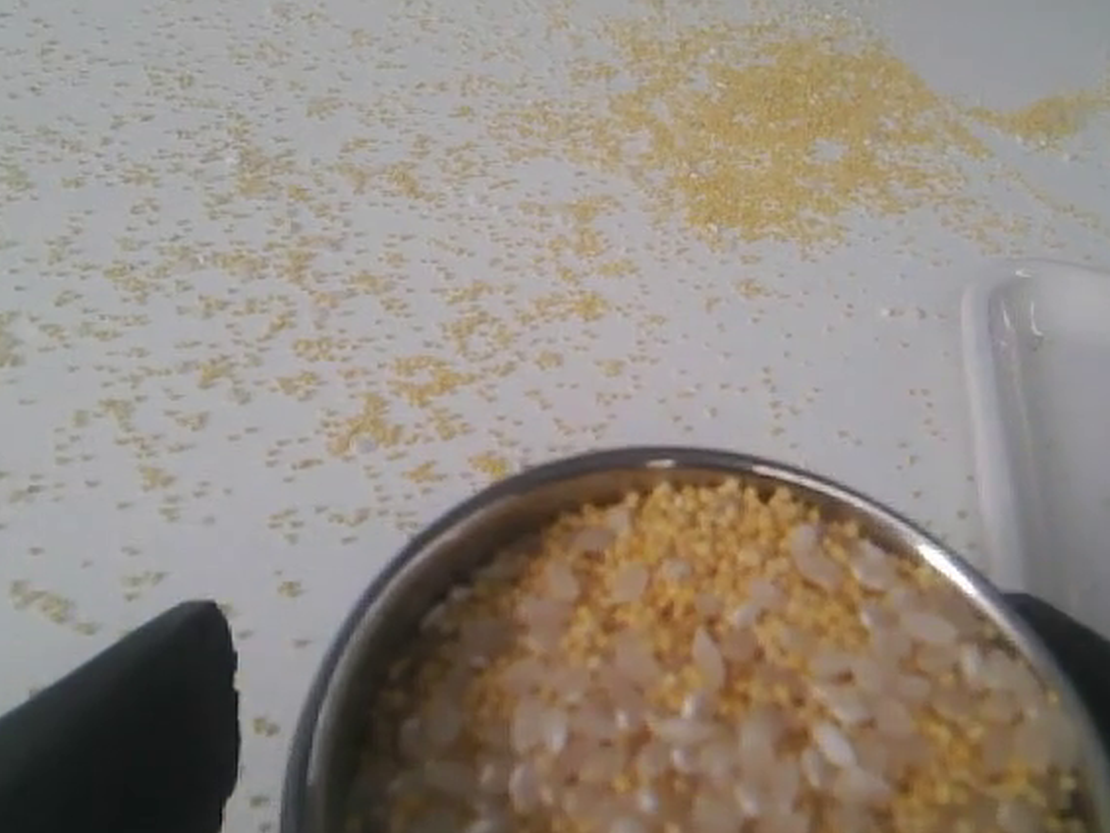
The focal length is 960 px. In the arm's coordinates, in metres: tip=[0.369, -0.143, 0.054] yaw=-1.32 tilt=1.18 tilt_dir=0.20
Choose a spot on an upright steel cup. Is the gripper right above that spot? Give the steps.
Upright steel cup: at (360, 649)
Where the gripper would land: (606, 666)
Offset right in the picture: about -0.026 m
Offset up in the picture: about -0.016 m
Picture right, in the arm's axes = (cos(yaw), sin(yaw)) = (cos(-1.32), sin(-1.32)) = (0.248, -0.969)
Picture up, in the arm's axes = (-sin(yaw), cos(yaw)) = (0.969, 0.248)
Move = offset right * picture right + offset up * picture up = -0.026 * (0.248, -0.969) + (-0.016) * (0.969, 0.248) = (-0.022, 0.021) m
New position = tip + move = (0.369, -0.143) + (-0.022, 0.021) = (0.347, -0.122) m
Distance to move = sqrt((-0.022)^2 + 0.021^2) = 0.030 m
Lined up (within 0.02 m)? 0.030 >= 0.02, so no
